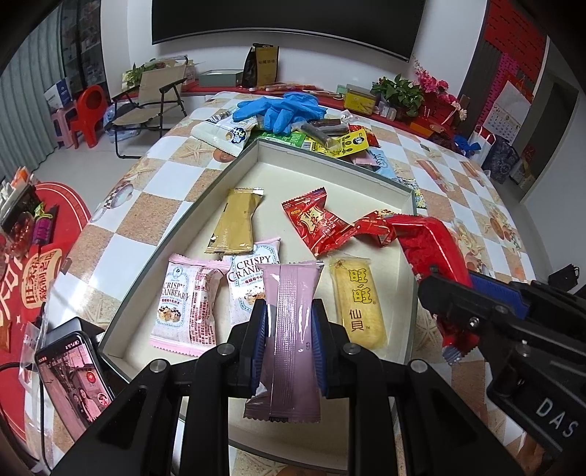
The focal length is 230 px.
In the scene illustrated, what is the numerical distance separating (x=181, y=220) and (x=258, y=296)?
9.3 cm

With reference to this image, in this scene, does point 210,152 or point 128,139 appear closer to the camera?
point 210,152

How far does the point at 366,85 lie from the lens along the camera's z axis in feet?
3.749

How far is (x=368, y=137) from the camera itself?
0.338m

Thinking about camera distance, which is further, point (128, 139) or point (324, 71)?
point (128, 139)

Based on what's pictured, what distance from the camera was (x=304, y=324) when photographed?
10.5 centimetres

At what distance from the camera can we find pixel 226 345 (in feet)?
0.263

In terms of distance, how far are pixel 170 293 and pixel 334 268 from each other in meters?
0.132

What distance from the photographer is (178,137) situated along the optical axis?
300 millimetres

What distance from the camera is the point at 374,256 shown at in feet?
0.701

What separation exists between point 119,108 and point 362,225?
186.5 centimetres

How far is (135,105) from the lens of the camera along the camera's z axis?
1092mm

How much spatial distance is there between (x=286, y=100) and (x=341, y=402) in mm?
409

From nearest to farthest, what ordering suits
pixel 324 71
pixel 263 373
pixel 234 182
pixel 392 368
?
pixel 392 368 → pixel 263 373 → pixel 234 182 → pixel 324 71

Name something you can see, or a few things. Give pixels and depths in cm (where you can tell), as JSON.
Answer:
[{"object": "gold sachet", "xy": [234, 222], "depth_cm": 19.5}, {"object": "phone", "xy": [73, 374]}, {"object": "mauve wrapper", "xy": [289, 330], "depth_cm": 10.5}, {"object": "yellow pack", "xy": [357, 302], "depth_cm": 16.8}, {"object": "shallow tray", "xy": [180, 238], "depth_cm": 17.9}]

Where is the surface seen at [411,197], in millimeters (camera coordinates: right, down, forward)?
(146, -62, 233)

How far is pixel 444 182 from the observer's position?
1.077 feet

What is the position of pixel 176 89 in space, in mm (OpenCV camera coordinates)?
(-655, -943, 953)
